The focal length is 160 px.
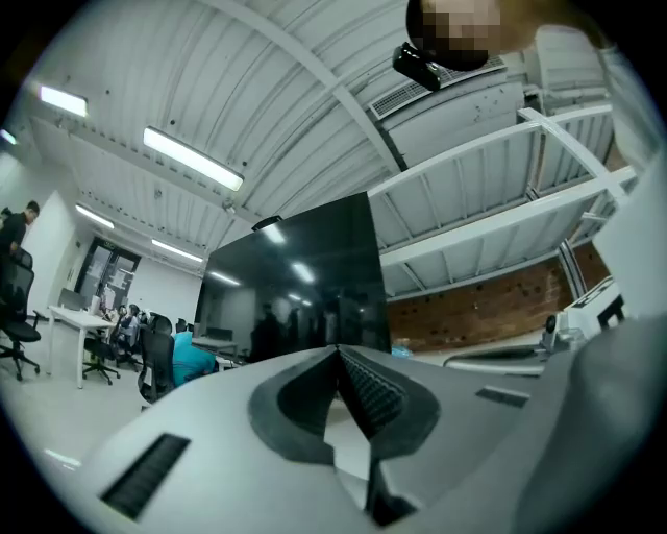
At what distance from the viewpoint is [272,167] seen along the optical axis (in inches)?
60.54

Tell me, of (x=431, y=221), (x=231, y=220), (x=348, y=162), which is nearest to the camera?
(x=431, y=221)

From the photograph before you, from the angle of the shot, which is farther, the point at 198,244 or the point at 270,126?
the point at 198,244

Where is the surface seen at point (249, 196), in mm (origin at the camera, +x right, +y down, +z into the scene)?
(-1154, -963, 1895)

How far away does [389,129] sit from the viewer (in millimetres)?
988

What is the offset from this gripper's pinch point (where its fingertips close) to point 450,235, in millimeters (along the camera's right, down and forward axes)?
(383, -160, 342)

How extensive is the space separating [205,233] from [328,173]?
2.64 m

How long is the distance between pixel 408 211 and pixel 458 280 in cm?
53.2

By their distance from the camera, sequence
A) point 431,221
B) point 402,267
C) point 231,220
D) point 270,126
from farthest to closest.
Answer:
point 231,220
point 270,126
point 431,221
point 402,267

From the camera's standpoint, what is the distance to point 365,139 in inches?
49.69

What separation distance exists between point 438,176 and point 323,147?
47.74 inches

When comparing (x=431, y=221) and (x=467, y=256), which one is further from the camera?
(x=431, y=221)

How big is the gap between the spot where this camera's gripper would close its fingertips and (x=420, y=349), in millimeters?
1073

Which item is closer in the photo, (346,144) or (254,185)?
(346,144)

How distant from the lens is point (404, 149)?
1082 millimetres

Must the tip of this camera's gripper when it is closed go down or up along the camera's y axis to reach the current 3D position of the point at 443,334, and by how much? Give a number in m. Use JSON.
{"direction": "down", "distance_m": 0.370}

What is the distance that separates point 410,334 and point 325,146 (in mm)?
1816

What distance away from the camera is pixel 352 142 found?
1303 mm

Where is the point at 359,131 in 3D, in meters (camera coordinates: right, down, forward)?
(0.234, -1.271, 1.202)

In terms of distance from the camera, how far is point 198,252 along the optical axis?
2.94 meters

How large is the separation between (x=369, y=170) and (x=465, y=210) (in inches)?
44.98

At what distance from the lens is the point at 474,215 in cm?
83.4

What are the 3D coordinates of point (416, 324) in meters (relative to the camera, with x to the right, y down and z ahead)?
(0.558, 0.394, 0.962)

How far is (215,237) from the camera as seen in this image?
8.792ft

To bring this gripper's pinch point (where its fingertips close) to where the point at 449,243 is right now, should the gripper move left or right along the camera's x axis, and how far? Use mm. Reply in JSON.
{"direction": "right", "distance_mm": 373}

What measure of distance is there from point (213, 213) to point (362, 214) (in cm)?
265.8

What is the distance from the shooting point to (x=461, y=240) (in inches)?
16.69
